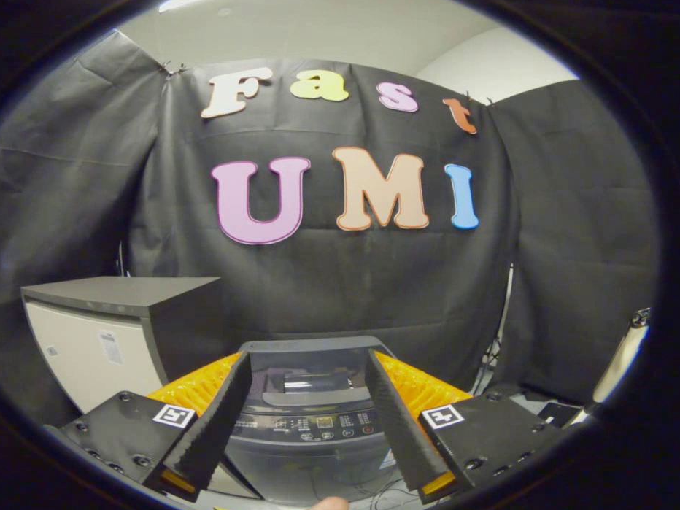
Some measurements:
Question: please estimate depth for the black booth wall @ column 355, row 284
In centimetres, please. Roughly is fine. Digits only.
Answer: 71

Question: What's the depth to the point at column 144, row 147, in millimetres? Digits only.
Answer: 539

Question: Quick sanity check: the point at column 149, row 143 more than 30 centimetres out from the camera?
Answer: yes

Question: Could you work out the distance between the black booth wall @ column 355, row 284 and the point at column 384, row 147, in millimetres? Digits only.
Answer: 523

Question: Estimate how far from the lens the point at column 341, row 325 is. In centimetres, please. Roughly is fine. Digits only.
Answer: 71

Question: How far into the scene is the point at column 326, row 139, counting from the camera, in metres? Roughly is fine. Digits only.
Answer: 0.68

